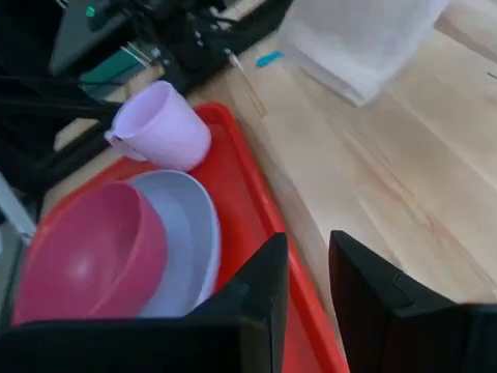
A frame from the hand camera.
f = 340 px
- How far forward is the napkin at column 361, row 42, measured from the fingertips along where the gripper points?
(A) 18.0 cm
(B) 33.9 cm
(C) 5.1 cm
(D) 9.6 cm
- A
- Need the left-right offset of the napkin at column 361, row 42 wrt the fingertips.
(A) right 5.4 cm
(B) left 5.4 cm
- A
- Is the napkin at column 361, row 42 higher or lower than the gripper's aim point in the wrist camera, and by what distance?
(A) up 6.9 cm
(B) down 6.9 cm
- A
